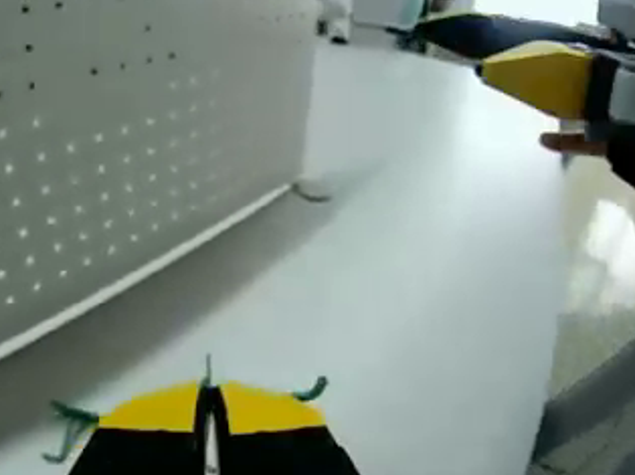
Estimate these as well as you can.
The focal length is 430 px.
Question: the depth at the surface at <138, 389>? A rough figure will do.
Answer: Roughly 29 centimetres.

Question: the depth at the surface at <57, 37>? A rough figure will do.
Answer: Roughly 22 centimetres.

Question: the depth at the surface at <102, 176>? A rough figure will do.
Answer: Roughly 30 centimetres.

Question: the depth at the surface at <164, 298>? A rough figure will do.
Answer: Roughly 37 centimetres.

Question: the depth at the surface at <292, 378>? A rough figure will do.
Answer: Roughly 32 centimetres.

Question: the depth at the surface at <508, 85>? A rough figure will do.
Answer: Roughly 15 centimetres.

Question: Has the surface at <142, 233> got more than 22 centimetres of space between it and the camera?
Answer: Yes

